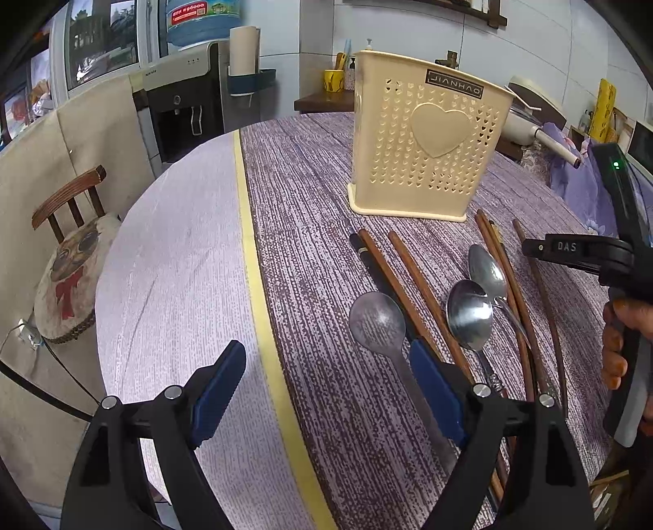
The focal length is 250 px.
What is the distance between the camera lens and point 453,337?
14.8 cm

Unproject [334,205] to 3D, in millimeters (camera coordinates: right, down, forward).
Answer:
(7, -70, 248)

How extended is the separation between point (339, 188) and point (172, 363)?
23.7 centimetres

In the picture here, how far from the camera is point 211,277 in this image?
0.594ft

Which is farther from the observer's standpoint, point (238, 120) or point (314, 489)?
point (238, 120)

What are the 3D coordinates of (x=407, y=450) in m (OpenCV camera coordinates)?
(0.044, 0.097, 0.107)

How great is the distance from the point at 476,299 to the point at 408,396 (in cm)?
7.9

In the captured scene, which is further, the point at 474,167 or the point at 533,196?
the point at 533,196

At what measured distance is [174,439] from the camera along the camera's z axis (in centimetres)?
4.5

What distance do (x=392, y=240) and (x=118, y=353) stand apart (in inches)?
9.58

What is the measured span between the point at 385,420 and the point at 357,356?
0.043m

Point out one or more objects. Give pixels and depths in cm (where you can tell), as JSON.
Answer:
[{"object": "water dispenser", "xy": [184, 102]}, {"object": "wooden chair", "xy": [69, 261]}, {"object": "cream perforated utensil holder", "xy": [429, 143], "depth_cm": 17.9}]

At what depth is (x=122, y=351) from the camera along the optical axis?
13.2 cm

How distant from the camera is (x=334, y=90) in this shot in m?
0.858

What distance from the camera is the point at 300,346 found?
14.9 cm

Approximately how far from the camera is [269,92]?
733mm

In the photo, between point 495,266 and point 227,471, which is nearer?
point 227,471

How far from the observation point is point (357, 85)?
17.2cm
